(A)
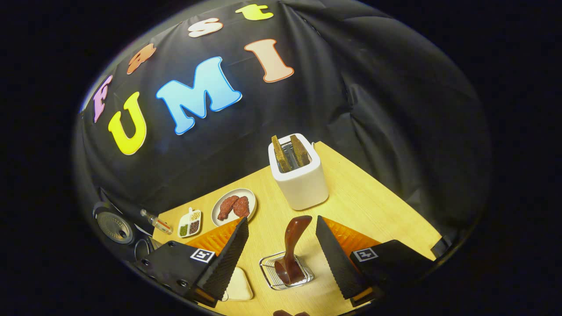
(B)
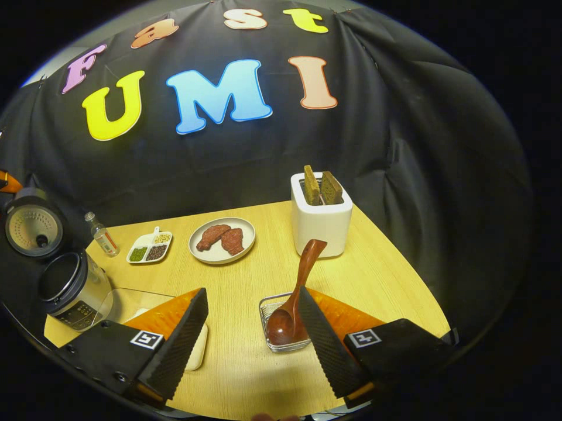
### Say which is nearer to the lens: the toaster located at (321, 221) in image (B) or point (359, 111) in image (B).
The toaster located at (321, 221) in image (B).

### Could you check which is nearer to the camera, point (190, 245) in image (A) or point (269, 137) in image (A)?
Point (190, 245) in image (A).

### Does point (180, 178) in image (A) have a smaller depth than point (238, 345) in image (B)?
No.

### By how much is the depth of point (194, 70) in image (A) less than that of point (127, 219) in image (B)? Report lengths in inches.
9.8 in.

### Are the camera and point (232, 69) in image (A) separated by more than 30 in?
No.

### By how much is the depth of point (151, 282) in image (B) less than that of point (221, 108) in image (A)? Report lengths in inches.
7.6 in.

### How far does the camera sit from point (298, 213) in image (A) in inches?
16.1 in.

